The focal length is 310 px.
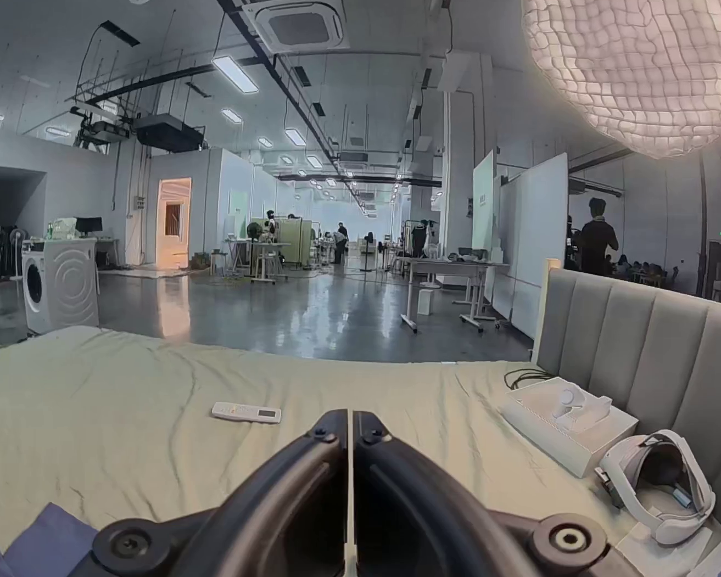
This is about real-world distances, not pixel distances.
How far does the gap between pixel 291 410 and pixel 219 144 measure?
8.214m

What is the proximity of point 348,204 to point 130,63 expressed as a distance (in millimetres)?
5676

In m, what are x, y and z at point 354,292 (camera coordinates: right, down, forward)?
(-0.100, 0.064, 5.221)

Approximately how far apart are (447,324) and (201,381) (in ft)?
10.446

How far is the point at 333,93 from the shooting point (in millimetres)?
6405

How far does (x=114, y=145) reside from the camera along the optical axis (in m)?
5.582

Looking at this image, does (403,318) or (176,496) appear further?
(403,318)

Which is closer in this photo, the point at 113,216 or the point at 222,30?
the point at 222,30

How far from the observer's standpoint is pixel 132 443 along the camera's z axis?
46.0 centimetres

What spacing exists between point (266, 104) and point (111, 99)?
3768 mm

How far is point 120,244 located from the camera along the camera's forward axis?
5894 mm

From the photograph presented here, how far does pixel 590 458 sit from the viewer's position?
1.411 ft

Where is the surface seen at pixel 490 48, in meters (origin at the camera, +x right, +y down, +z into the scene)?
(2.532, -4.543, 4.486)

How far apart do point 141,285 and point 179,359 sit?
4882 millimetres

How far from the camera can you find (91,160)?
5.101m

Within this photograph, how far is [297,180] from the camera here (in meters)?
6.996

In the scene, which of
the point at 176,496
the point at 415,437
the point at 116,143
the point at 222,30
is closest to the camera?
the point at 176,496

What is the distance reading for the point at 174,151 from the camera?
641.7 cm

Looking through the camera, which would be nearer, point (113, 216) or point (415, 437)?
point (415, 437)

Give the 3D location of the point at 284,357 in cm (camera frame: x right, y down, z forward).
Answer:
(-26.0, 23.8, 103.3)

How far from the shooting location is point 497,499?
1.381 ft

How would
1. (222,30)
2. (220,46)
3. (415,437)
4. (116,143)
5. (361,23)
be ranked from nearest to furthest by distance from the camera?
(415,437) < (222,30) < (220,46) < (361,23) < (116,143)

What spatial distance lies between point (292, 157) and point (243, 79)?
319.7cm
